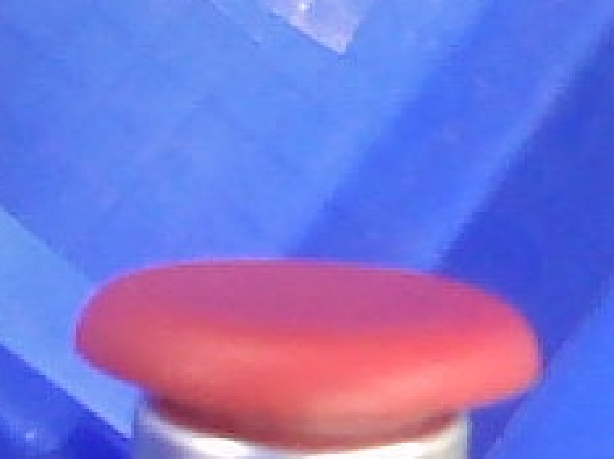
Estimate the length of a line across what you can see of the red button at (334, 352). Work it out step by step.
True size ≈ 3.7 cm
Endpoints: (82, 352), (536, 352)
Apparent size = 536 - 82 = 454 px
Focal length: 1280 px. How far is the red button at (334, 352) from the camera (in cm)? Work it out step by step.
Distance from the camera = focal length * true size / apparent size = 1280 * 3.7 / 454 = 10.4 cm
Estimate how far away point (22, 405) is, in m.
0.193
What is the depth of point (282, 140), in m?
0.380
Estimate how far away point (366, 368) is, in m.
0.097
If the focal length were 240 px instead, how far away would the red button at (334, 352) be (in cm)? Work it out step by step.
Distance from the camera = focal length * true size / apparent size = 240 * 3.7 / 454 = 2.0 cm
